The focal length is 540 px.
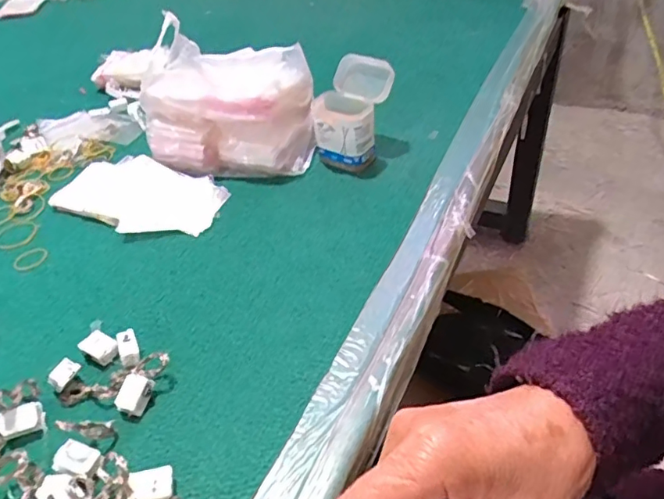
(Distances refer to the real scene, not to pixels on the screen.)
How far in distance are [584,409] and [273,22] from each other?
0.931 meters

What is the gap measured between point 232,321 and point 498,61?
57.1 centimetres

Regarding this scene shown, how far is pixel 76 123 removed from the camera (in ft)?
2.447

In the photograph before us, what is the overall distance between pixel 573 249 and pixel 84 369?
121.9 centimetres

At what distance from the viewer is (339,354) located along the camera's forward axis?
16.65 inches

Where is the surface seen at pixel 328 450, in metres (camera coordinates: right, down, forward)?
(-0.002, 0.135, 0.364)

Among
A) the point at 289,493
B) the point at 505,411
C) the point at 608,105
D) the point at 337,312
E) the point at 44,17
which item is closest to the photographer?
the point at 505,411

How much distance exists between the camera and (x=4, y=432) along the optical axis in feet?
1.252

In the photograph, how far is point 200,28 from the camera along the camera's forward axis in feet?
3.452

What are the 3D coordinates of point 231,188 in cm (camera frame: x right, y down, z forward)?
(-11.2, -6.8, 60.1)

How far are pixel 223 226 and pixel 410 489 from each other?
1.295 feet

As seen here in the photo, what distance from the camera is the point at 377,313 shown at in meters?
0.451

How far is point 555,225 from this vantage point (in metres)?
1.427

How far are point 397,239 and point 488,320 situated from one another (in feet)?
1.435

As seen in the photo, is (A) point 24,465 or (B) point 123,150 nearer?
(A) point 24,465

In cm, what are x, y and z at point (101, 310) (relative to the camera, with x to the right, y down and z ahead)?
(-20.5, 5.5, 48.1)

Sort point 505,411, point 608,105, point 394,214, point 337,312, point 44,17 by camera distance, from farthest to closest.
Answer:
point 608,105, point 44,17, point 394,214, point 337,312, point 505,411

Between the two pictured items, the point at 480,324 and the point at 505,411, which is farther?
the point at 480,324

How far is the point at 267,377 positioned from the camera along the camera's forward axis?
0.412m

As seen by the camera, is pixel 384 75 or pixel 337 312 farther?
pixel 384 75

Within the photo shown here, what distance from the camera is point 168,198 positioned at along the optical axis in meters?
0.582

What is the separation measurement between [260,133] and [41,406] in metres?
0.331

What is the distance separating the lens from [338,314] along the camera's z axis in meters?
0.452
